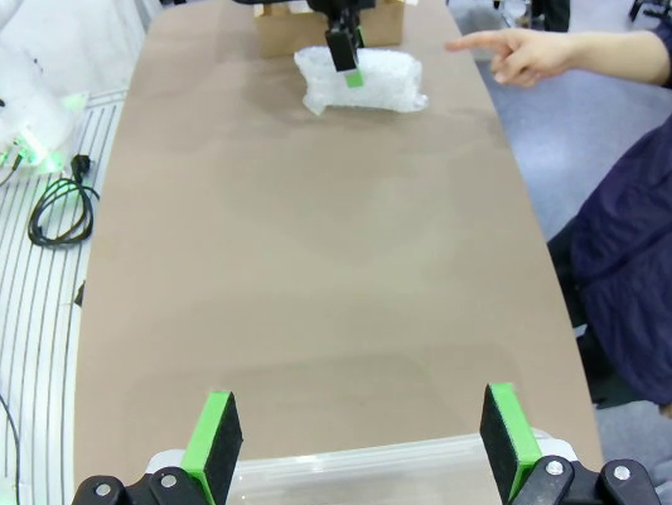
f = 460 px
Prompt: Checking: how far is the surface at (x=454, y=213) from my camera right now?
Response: 570 millimetres

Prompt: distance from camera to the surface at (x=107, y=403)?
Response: 464 millimetres

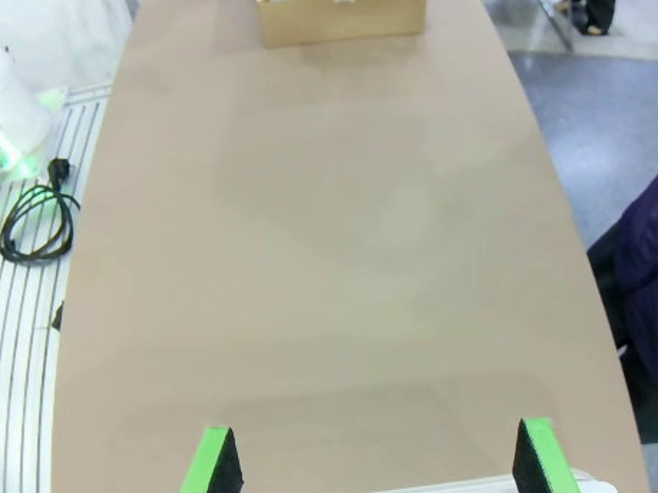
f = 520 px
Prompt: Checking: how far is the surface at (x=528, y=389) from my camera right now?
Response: 466 millimetres

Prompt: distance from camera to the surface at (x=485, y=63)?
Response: 714 millimetres

